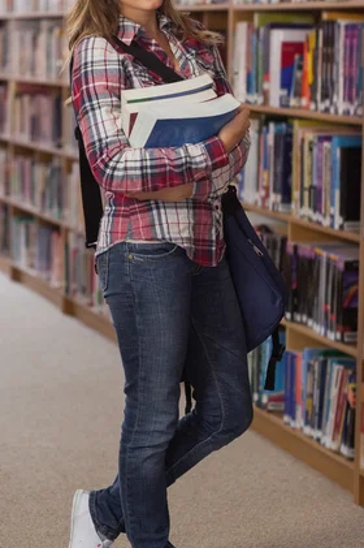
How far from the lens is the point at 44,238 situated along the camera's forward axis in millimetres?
6740

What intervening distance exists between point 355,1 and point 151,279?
56.0 inches

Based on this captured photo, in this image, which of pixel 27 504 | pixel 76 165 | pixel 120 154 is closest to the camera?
pixel 120 154

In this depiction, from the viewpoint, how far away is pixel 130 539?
108 inches

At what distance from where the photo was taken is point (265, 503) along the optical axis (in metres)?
3.68

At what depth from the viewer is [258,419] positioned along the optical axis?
4.41 m

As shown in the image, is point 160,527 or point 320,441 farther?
point 320,441

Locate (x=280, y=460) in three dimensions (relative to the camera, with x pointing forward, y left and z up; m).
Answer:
(4.09, -0.32, -0.60)

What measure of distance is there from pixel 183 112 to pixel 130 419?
2.23 ft

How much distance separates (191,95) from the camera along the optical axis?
8.06 ft

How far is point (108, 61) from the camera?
2.48 m

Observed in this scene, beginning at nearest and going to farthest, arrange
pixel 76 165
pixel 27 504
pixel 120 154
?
1. pixel 120 154
2. pixel 27 504
3. pixel 76 165

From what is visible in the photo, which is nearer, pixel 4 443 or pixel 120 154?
pixel 120 154

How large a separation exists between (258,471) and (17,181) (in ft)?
12.1

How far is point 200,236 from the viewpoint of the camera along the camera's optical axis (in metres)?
2.60

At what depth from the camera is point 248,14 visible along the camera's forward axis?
443 centimetres

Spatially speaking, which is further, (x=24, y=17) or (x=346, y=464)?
(x=24, y=17)

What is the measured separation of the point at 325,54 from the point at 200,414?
1463 millimetres

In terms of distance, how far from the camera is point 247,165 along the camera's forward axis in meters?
4.38

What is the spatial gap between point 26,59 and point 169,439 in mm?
4697

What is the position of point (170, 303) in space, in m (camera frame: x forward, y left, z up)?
(2.56, 0.02, -0.06)

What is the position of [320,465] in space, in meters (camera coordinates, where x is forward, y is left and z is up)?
(3.97, -0.44, -0.60)

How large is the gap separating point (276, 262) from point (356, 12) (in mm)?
848
